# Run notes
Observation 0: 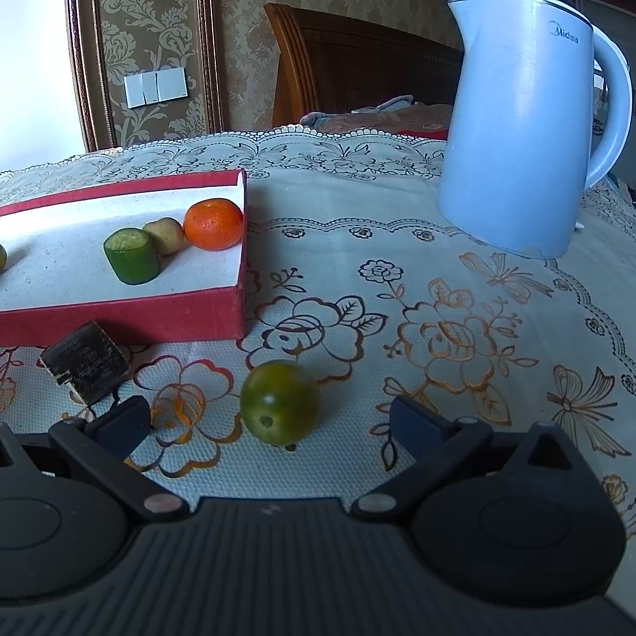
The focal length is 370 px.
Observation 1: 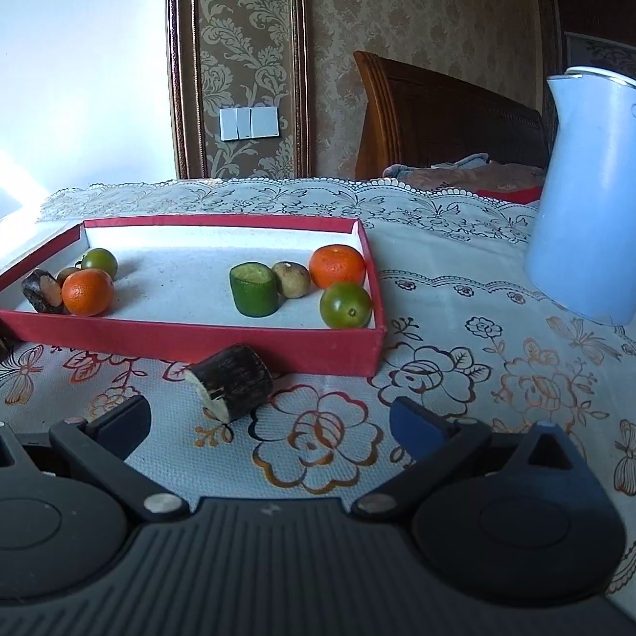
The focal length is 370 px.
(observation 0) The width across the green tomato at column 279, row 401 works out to 0.031 m.
